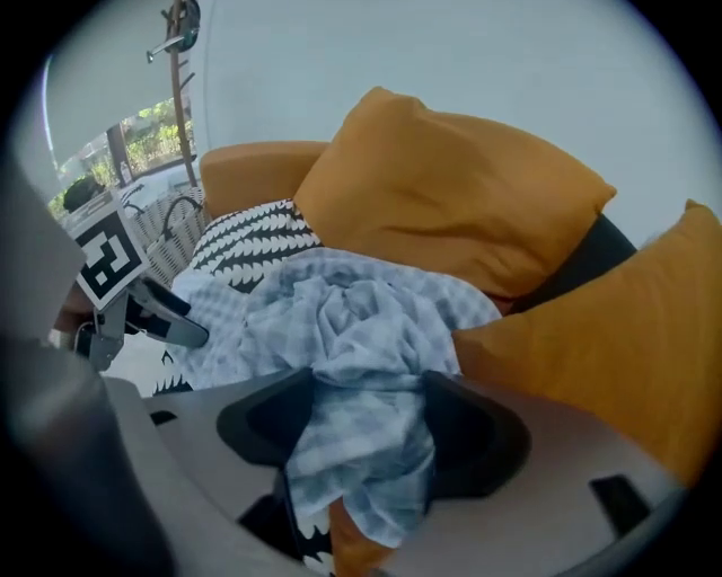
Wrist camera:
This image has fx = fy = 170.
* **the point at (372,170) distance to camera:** 0.23 meters
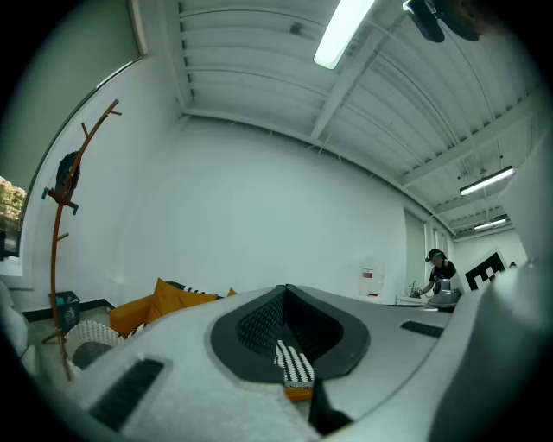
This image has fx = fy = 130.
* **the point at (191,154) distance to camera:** 1.33 meters
